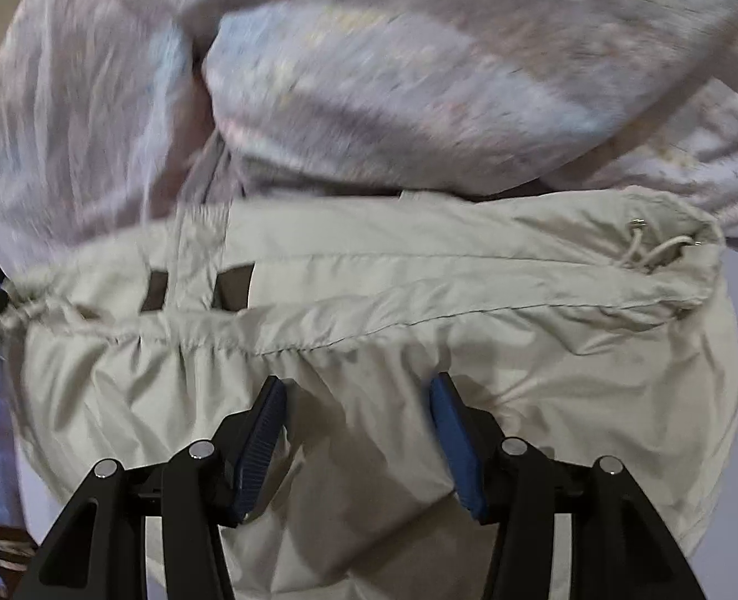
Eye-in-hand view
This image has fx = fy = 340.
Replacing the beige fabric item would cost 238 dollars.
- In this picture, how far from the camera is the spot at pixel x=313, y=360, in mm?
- 138 millimetres
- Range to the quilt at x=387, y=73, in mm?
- 141 millimetres
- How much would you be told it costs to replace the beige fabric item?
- 238 dollars
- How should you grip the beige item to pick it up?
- Pinch a fold of fabric and lift gently
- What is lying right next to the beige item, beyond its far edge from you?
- A bunched-up, multicoloured patterned cloth
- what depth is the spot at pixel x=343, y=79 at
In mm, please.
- 146 millimetres
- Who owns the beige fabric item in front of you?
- Can't tell from the photo
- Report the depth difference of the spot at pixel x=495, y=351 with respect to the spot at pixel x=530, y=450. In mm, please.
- 59 millimetres
